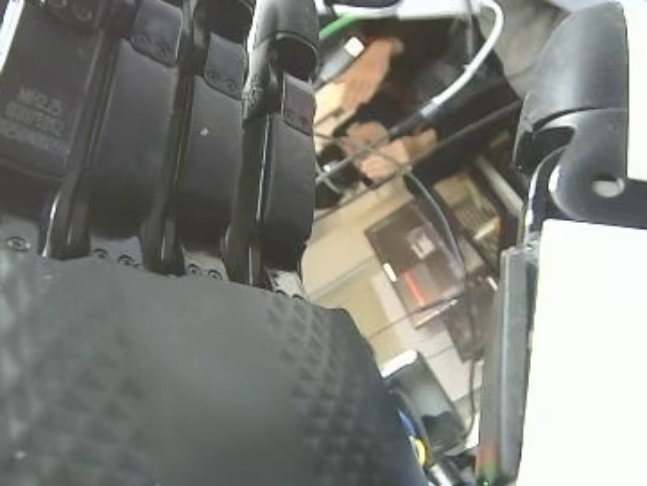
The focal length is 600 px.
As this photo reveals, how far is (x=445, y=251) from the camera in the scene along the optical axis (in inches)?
96.42

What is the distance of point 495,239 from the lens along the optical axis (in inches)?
91.29

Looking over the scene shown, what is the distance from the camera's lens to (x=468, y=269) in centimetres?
233.8

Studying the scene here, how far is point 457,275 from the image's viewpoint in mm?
2376

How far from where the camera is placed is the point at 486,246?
7.642ft

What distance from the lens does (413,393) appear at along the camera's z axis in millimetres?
658
